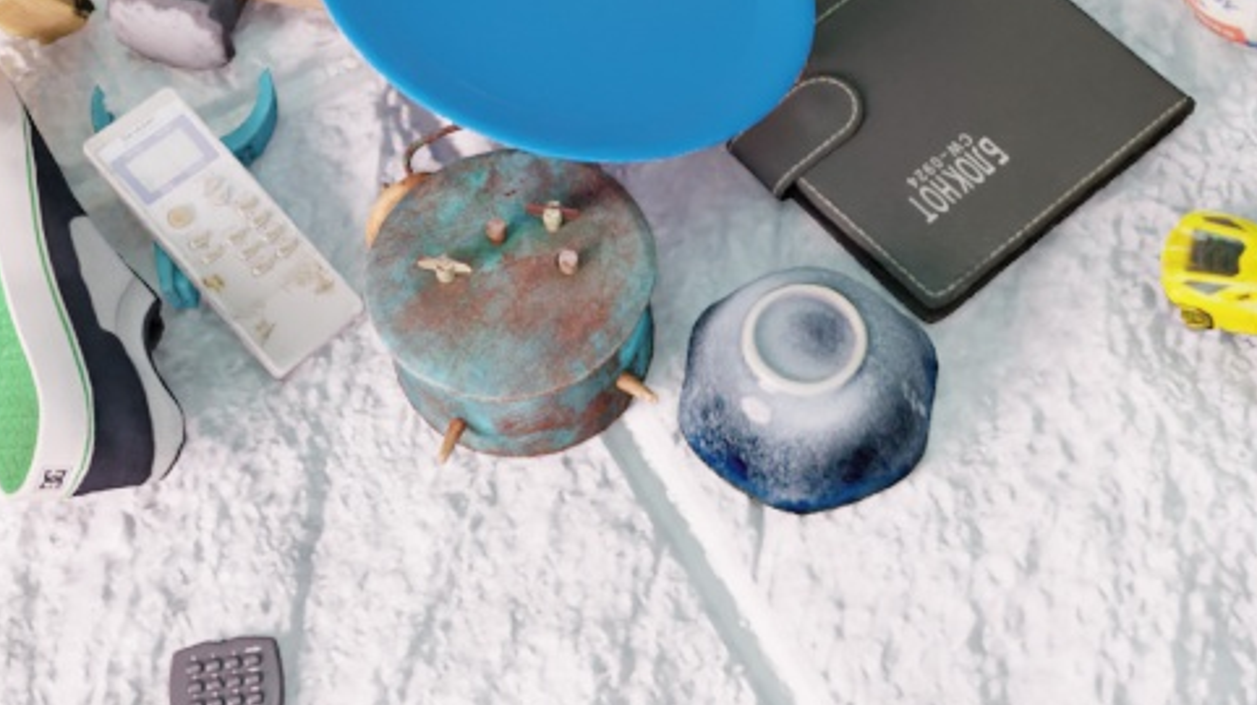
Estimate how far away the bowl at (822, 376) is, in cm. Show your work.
Edge pixels: (679, 390), (937, 390)
Actual size ~ 10.6 cm
Size in pixels = 937 - 679 = 258 px
Focal length ~ 2400 px
Distance from the camera = focal length * actual size / size in pixels = 2400 * 10.6 / 258 = 98.6 cm
